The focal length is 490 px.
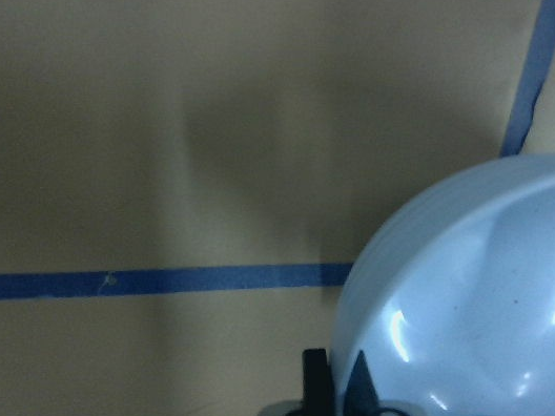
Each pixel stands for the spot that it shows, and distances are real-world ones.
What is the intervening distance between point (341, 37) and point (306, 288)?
9.0 centimetres

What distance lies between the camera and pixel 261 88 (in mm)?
149

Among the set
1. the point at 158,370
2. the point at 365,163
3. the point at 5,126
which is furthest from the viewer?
the point at 158,370

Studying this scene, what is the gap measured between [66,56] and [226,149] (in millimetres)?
52

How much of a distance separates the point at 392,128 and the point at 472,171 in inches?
1.15

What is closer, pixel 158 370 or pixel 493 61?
pixel 493 61

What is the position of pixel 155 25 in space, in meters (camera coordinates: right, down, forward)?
(-0.034, -0.051, 0.137)

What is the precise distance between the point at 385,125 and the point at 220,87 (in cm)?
5.5

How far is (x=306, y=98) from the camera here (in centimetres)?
15.2

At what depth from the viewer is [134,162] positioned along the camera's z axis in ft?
0.499

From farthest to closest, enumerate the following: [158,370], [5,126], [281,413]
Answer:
[158,370]
[5,126]
[281,413]

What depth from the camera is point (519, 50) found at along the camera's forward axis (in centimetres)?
15.8

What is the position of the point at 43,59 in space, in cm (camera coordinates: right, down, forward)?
(-6.4, -4.1, 13.6)

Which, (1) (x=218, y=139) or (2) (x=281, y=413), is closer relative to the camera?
(2) (x=281, y=413)

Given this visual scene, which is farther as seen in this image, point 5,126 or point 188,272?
point 188,272

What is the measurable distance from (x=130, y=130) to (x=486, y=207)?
0.103 m

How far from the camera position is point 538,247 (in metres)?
0.159

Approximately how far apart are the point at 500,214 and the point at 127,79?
123 millimetres

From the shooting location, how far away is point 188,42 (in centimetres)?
14.0

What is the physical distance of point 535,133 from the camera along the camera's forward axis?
171 millimetres

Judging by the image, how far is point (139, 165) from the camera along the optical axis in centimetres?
15.3

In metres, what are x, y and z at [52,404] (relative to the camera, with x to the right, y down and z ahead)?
(-0.084, 0.073, 0.185)

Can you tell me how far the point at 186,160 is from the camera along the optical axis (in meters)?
0.154
